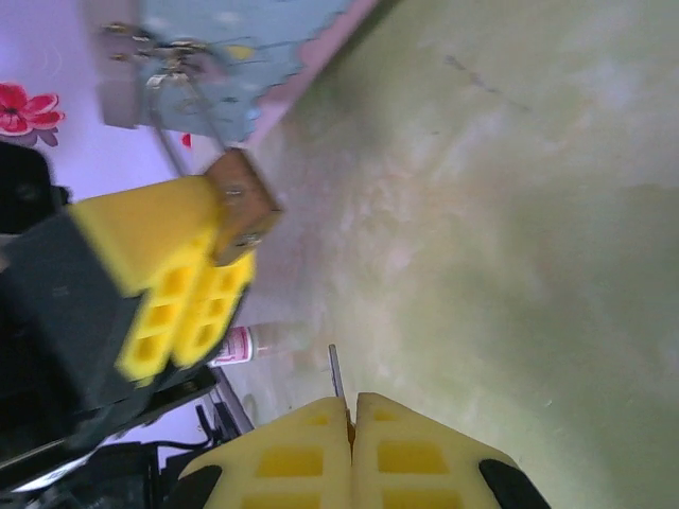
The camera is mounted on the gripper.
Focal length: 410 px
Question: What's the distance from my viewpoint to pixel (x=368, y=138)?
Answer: 15.2 cm

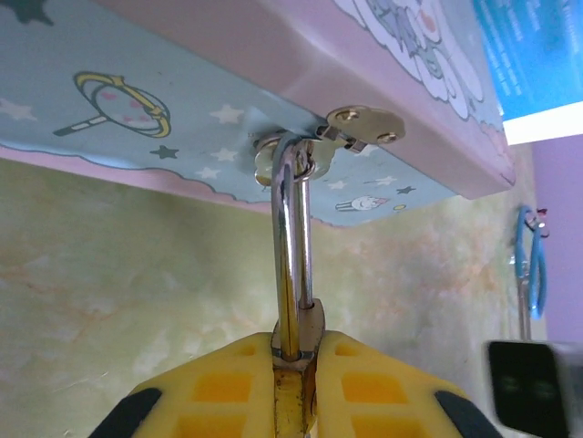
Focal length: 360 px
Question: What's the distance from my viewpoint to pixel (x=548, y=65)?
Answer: 27.7 cm

